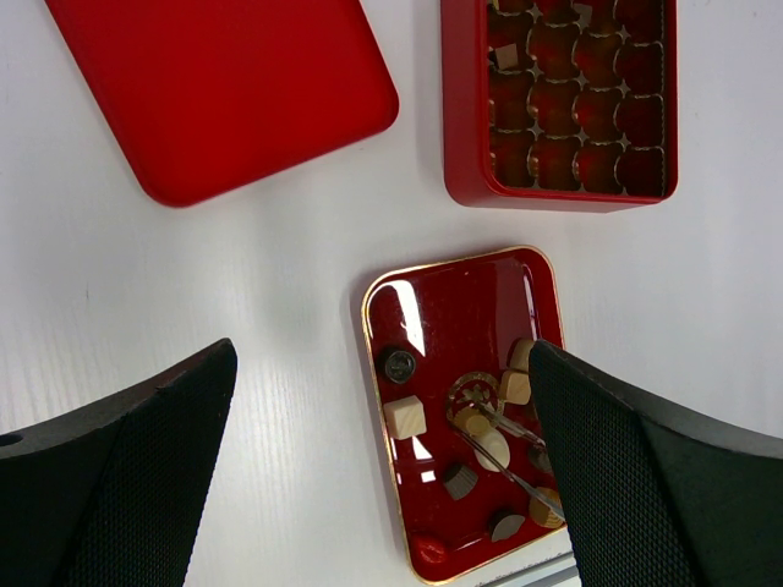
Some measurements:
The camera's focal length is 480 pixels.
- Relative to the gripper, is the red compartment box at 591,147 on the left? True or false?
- false
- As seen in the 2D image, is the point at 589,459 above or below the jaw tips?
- below
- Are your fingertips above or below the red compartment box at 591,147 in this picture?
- below
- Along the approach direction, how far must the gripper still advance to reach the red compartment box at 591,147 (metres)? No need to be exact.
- 0.24 metres
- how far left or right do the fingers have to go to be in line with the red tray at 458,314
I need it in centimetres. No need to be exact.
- right by 6 centimetres
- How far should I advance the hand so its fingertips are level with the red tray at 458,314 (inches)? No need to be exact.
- 6 inches
